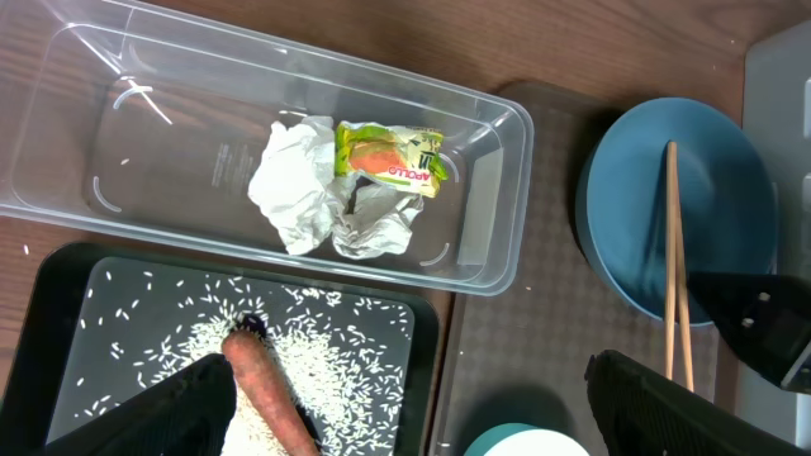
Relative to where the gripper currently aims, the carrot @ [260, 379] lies 4.2 inches to the left and 6.1 inches down.
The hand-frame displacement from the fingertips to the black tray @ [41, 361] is 9.9 inches to the left, 5.2 inches down and 5.5 inches forward.
